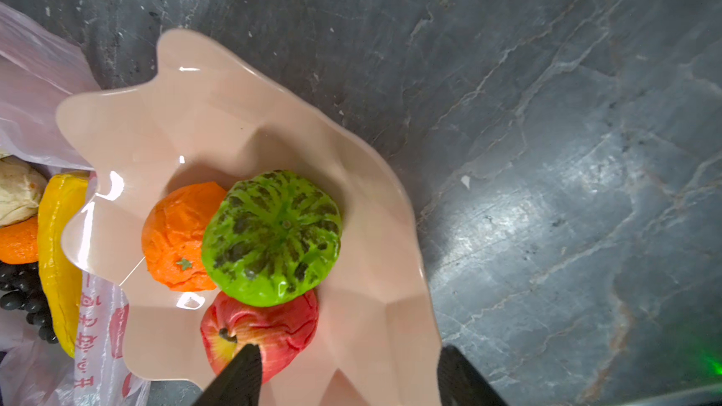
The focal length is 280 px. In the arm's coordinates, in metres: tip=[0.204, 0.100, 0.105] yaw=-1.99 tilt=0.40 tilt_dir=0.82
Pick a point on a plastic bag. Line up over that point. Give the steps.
Plastic bag: at (21, 82)
Spot straight below the gripper: (403, 231)
Offset right in the picture ~ -0.242 m
Offset up in the picture ~ 0.085 m
Picture right, in the arm's axes = (cos(yaw), sin(yaw)) = (cos(-1.99), sin(-1.99)) = (-0.407, -0.913)
Picture up, in the arm's axes = (-sin(yaw), cos(yaw)) = (0.913, -0.407)
Move = offset right * picture right + offset up * picture up = -0.242 * (-0.407, -0.913) + 0.085 * (0.913, -0.407) = (0.176, 0.186) m
New position = tip + move = (0.204, 0.100) + (0.176, 0.186) = (0.380, 0.286) m
Distance to move = sqrt(0.176**2 + 0.186**2) = 0.256 m
Lined up already (within 0.02 m)? 0.256 >= 0.02, so no
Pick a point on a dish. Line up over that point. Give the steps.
Dish: at (207, 124)
Spot straight below the gripper: (403, 231)
Offset right in the picture ~ -0.113 m
Offset up in the picture ~ 0.062 m
Picture right, in the arm's axes = (cos(yaw), sin(yaw)) = (cos(-1.99), sin(-1.99)) = (-0.407, -0.913)
Picture up, in the arm's axes = (-sin(yaw), cos(yaw)) = (0.913, -0.407)
Move = offset right * picture right + offset up * picture up = -0.113 * (-0.407, -0.913) + 0.062 * (0.913, -0.407) = (0.103, 0.078) m
New position = tip + move = (0.204, 0.100) + (0.103, 0.078) = (0.307, 0.178) m
Distance to move = sqrt(0.103**2 + 0.078**2) = 0.129 m
Lined up already (within 0.02 m)? 0.129 >= 0.02, so no
